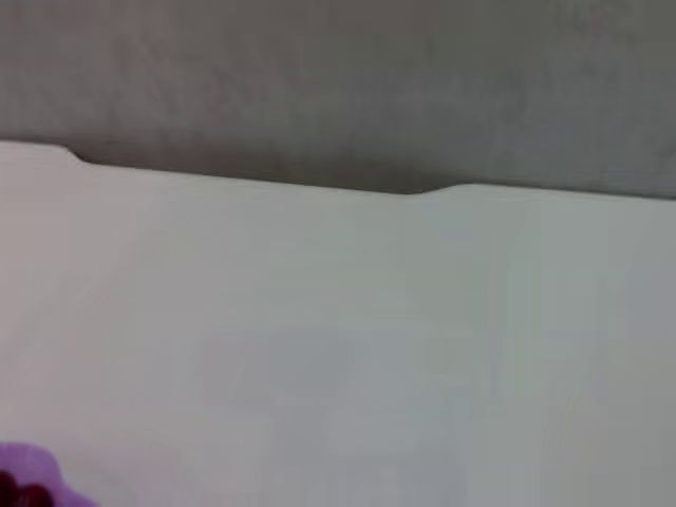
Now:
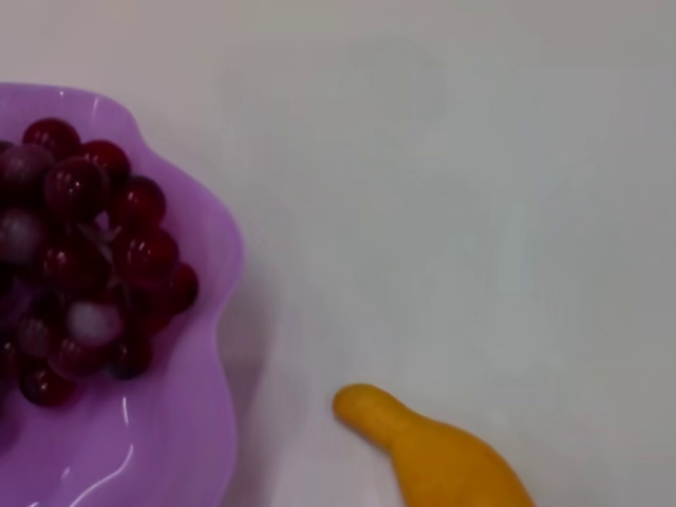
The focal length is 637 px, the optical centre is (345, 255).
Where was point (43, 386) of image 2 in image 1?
out of view
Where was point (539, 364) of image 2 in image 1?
out of view
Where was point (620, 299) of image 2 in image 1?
out of view
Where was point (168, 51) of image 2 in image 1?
[90, 397]
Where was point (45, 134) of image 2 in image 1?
out of view
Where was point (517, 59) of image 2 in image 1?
[352, 376]
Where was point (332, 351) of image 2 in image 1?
out of view
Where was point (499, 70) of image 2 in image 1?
[339, 386]
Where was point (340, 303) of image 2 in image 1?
out of view
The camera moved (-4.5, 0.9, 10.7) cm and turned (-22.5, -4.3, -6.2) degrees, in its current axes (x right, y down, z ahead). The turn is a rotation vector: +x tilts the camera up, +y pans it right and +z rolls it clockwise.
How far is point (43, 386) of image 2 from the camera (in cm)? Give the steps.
Same point in image 1: out of view, so can't triangulate
Depth by eye ≈ 22.7 cm
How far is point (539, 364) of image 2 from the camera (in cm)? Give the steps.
Same point in image 1: out of view, so can't triangulate
Depth by eye ≈ 23.3 cm
